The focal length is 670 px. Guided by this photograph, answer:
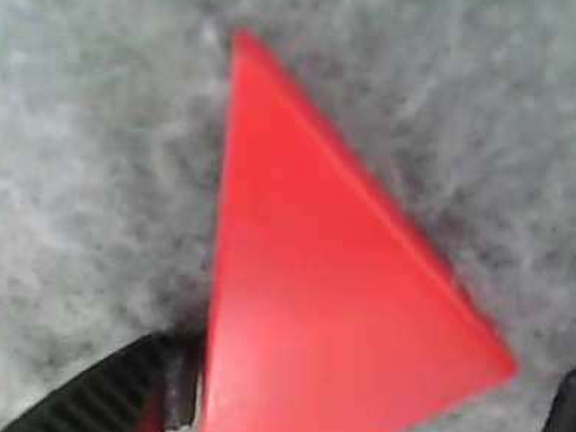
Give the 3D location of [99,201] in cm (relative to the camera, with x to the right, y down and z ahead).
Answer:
(-2.8, -0.2, 9.9)

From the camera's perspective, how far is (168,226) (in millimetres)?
102

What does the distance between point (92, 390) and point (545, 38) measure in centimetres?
7.9

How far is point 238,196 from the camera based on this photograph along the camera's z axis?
0.299 ft

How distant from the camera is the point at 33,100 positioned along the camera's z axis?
0.090 metres

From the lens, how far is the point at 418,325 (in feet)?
0.343

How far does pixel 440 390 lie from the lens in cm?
11.2

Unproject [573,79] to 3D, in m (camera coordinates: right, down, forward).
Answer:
(0.037, -0.018, 0.091)

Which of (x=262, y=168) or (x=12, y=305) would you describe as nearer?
(x=262, y=168)

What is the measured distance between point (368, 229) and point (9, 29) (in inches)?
2.15

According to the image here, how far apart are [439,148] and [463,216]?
0.040ft

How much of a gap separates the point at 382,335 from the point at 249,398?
0.081 ft

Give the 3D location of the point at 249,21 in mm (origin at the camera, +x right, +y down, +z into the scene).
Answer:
(-5, -25, 85)

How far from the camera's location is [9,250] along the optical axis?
0.342 ft

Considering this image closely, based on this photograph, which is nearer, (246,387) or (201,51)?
(201,51)

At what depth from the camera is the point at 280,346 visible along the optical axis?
4.15 inches

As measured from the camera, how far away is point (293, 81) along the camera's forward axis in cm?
8.9

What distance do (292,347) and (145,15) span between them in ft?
0.177

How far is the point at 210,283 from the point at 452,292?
0.037 meters

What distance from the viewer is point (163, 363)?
108 millimetres

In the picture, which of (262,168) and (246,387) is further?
(246,387)
